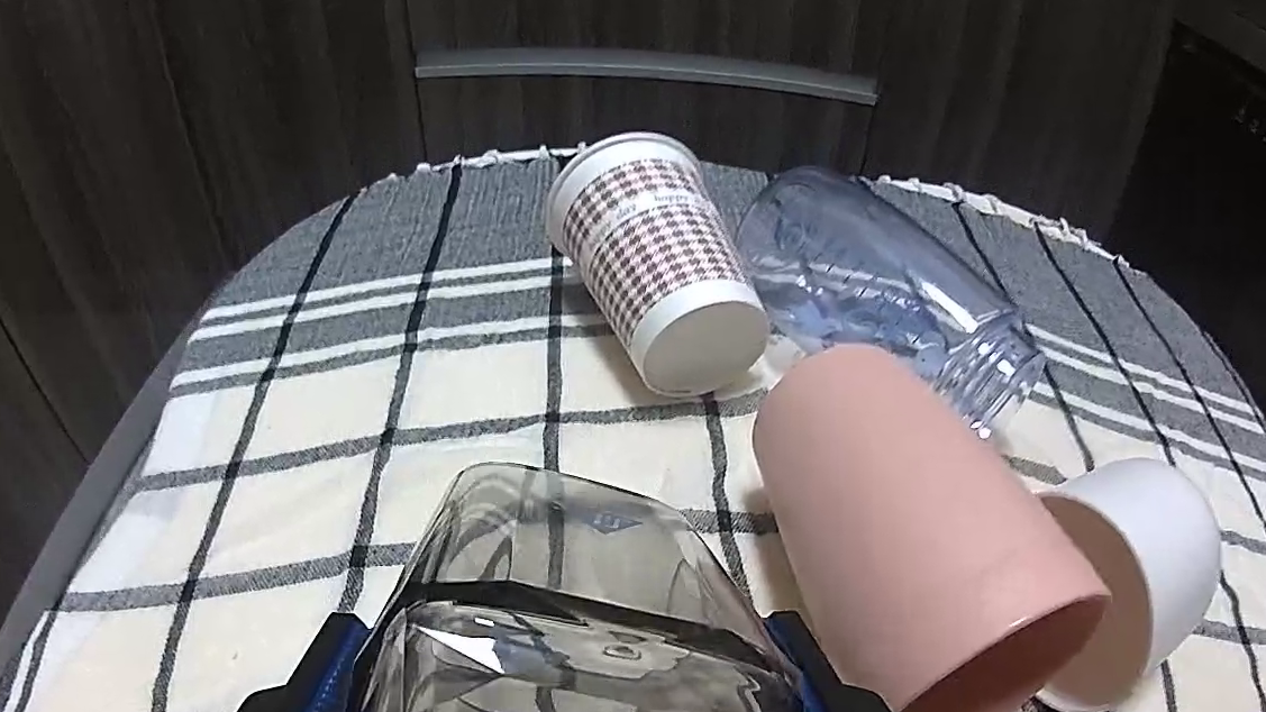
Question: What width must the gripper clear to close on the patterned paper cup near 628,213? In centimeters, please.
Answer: 6cm.

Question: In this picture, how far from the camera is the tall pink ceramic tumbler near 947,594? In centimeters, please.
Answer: 13cm.

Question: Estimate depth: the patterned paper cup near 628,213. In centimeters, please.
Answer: 25cm.

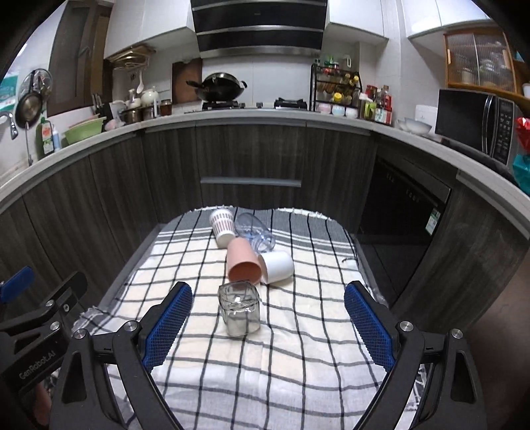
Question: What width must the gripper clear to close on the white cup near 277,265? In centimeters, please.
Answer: 7cm.

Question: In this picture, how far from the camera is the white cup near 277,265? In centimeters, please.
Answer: 43cm.

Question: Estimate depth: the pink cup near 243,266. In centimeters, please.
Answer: 43cm.

